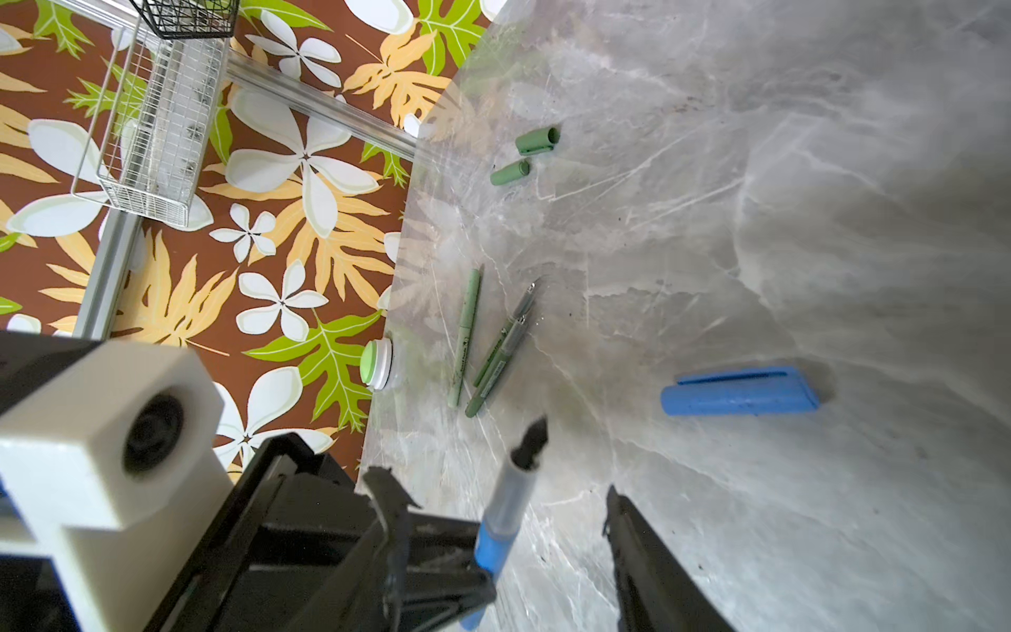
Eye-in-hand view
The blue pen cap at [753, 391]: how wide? 1.7 centimetres
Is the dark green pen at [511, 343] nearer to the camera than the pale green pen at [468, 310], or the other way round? The dark green pen
